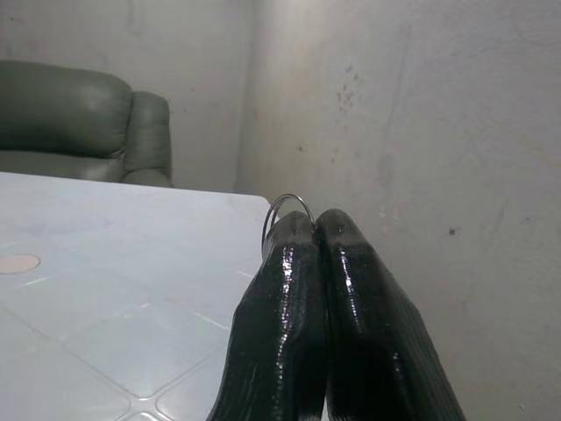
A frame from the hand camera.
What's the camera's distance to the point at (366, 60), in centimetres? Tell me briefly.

66.5 cm from the camera.

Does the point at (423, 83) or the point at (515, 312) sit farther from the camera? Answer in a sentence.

The point at (423, 83) is the more distant one.

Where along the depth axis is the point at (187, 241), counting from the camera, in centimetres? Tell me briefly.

Roughly 56.1 cm.

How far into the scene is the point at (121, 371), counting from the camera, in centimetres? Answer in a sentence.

That's 29.7 cm.

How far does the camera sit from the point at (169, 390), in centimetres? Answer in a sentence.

It's about 28.4 cm away.

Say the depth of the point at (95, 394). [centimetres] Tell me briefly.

About 27.3 cm from the camera.

